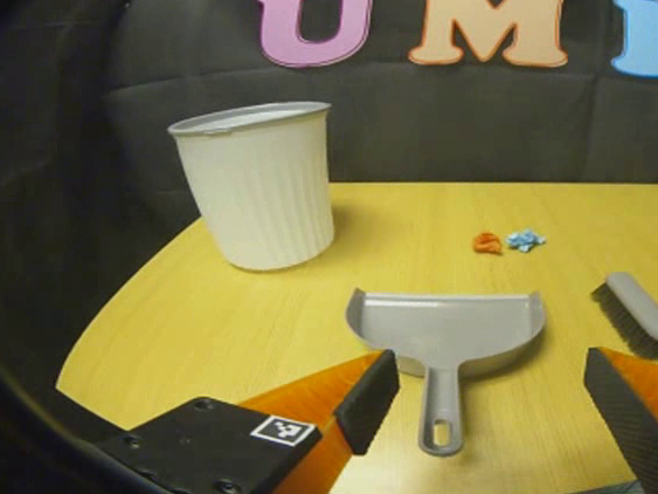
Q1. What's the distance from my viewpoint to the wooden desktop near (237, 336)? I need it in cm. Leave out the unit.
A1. 39.7

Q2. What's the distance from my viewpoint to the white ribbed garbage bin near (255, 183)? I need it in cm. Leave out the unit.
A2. 43.7

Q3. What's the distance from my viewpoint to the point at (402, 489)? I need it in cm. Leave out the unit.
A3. 20.8

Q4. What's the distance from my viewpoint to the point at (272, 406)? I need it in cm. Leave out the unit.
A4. 10.9

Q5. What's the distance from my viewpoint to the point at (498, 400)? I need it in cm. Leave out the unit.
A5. 26.0

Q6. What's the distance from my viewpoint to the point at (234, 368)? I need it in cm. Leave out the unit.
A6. 35.0

